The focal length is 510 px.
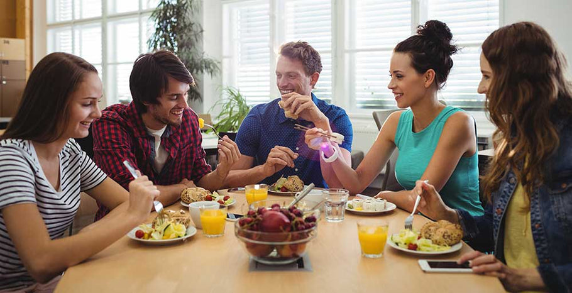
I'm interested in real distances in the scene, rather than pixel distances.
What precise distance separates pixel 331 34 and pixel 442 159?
4.11 meters

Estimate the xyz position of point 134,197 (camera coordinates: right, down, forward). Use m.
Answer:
(-0.42, 0.14, 1.41)

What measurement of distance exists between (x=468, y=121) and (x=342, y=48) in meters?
3.89

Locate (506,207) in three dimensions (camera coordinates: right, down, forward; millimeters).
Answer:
(637, 175, 1468)

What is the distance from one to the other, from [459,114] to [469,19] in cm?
330

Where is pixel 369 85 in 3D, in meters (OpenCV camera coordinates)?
(0.96, -0.70, 5.84)

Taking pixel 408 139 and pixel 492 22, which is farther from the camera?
pixel 492 22

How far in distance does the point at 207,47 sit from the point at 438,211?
5647 millimetres

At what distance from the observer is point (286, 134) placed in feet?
8.97

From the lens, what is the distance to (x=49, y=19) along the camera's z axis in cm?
946

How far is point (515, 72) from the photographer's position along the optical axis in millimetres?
1388

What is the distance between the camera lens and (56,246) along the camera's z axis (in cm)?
127

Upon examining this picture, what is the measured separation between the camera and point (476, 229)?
1646 millimetres

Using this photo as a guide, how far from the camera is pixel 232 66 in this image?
689 centimetres

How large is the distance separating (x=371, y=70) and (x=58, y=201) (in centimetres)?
470

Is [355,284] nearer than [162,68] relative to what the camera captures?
Yes

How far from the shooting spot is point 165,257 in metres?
1.32

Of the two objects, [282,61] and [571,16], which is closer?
[282,61]

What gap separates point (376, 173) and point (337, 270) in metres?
1.26

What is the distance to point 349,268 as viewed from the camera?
49.2 inches

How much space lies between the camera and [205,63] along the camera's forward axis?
21.5ft

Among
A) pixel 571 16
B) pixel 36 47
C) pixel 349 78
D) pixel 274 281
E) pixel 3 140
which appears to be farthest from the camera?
pixel 36 47

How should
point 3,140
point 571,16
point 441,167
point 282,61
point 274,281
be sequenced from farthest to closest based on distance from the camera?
point 571,16 > point 282,61 > point 441,167 > point 3,140 > point 274,281
